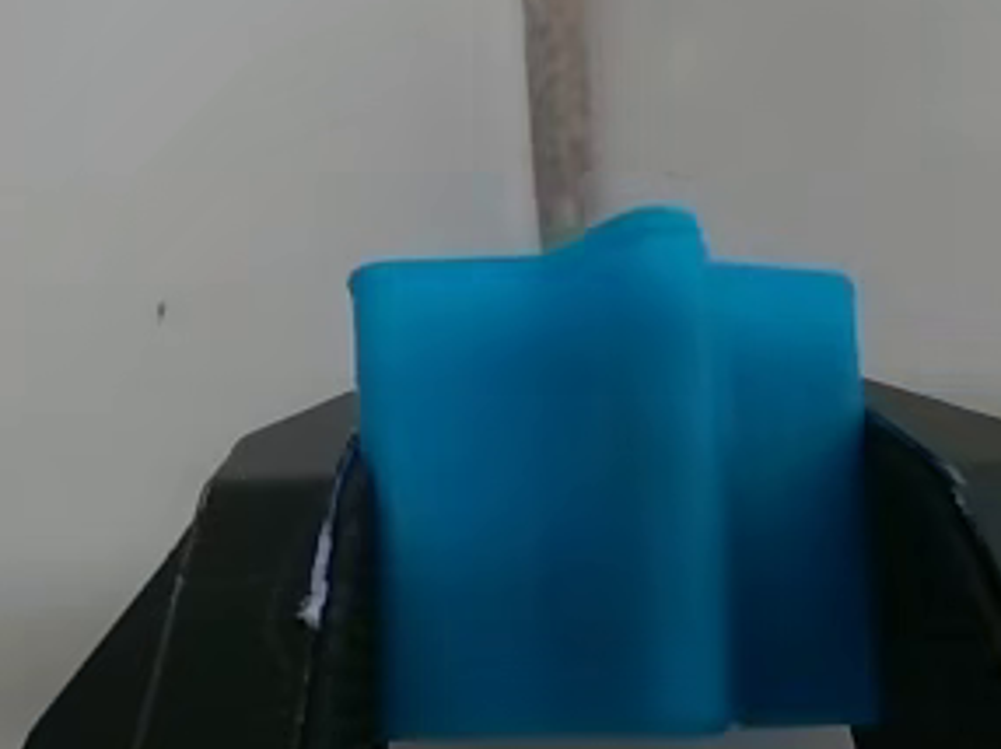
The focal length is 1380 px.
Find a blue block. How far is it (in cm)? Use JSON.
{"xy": [617, 418], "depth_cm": 7.9}
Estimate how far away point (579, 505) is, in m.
0.08
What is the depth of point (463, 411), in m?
0.08
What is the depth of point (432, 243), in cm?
10.6
